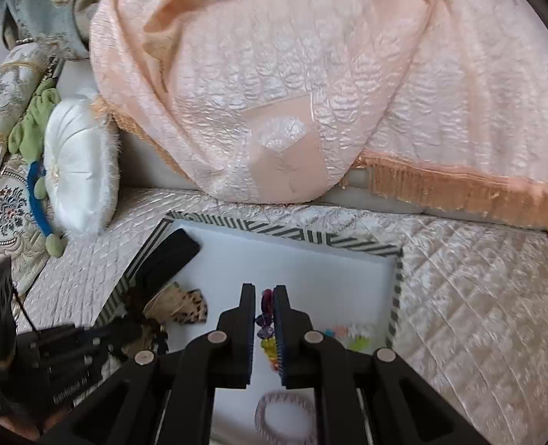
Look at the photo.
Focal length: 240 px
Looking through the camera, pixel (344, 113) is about 19.8 cm away.
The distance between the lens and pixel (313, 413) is 15.2 cm.
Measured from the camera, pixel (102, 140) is 36.0 cm away.
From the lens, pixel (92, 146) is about 35.0 cm away.
